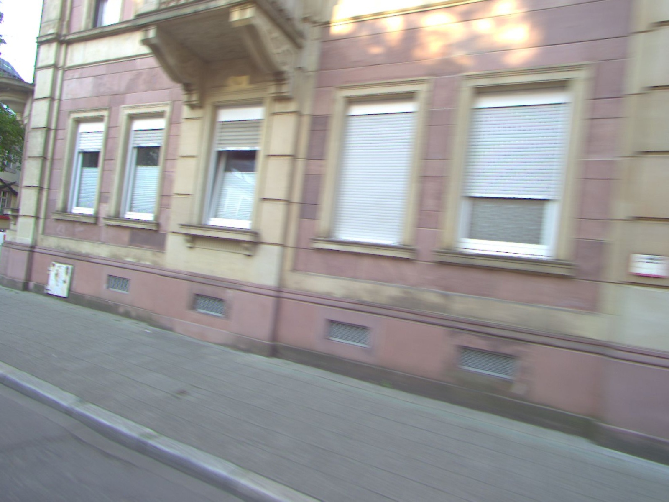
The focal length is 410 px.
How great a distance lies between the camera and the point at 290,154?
582 centimetres

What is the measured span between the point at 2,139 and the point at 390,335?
29.2 metres

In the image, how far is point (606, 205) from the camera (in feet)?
13.9

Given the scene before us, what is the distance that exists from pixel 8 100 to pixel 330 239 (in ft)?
28.4

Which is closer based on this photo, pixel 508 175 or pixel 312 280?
pixel 508 175

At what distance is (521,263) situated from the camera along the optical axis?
14.7 ft

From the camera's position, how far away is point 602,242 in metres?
4.24

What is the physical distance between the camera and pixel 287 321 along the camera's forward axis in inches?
220

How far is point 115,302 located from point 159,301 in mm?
1224

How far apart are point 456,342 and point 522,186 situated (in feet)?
6.07

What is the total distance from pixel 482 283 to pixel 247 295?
314 centimetres

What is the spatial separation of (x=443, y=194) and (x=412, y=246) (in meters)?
0.69

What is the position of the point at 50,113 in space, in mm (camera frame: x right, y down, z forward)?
(-5940, -2771, 8599)

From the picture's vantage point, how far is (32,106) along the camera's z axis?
901 cm

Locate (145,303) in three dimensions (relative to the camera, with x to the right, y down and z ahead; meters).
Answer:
(-3.19, 0.86, 6.87)

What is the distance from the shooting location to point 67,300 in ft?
25.5

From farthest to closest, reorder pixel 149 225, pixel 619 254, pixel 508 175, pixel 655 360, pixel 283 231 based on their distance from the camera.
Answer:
pixel 149 225 → pixel 283 231 → pixel 508 175 → pixel 619 254 → pixel 655 360

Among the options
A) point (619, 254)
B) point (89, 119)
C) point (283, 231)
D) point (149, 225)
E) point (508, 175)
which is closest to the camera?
point (619, 254)

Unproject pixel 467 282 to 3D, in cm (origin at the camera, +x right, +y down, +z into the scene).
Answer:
(153, 35, 476)

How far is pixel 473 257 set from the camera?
4690mm

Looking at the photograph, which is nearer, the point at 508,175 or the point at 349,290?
the point at 508,175

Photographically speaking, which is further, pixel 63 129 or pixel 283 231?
pixel 63 129

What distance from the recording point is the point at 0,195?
3201 cm
